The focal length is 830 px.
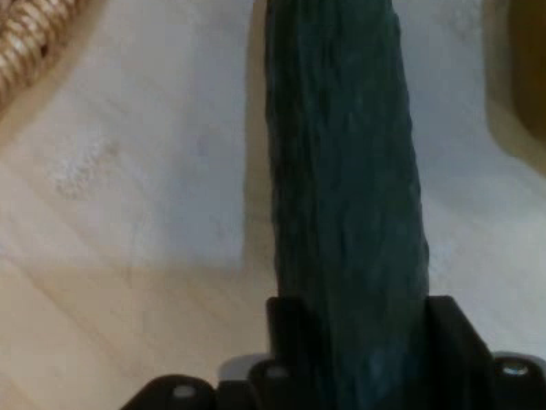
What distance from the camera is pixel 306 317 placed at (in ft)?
0.571

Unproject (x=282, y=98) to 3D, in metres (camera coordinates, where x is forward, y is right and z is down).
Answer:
(0.191, 0.002, -0.024)

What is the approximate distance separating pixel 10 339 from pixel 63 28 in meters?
0.092

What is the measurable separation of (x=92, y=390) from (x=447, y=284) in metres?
0.106

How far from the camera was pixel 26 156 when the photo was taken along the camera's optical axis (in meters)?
0.248

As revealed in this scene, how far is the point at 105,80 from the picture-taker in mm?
255

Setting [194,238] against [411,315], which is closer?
[411,315]

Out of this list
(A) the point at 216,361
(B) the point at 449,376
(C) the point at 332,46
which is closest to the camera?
(B) the point at 449,376

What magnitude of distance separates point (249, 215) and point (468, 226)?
6.4 cm

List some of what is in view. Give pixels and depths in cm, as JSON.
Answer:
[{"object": "long dark green cucumber", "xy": [347, 187], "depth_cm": 17.8}, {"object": "wooden cutting board", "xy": [87, 326], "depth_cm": 23.8}]

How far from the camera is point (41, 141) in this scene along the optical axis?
9.82 inches

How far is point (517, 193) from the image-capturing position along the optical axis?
254mm

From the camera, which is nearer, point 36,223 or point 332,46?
point 332,46

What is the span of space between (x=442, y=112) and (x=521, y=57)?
28 mm

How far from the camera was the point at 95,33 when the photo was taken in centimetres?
25.8

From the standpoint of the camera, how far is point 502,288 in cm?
24.7

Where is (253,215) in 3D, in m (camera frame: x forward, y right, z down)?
(0.248, -0.006, 0.003)

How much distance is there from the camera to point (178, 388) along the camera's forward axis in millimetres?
136
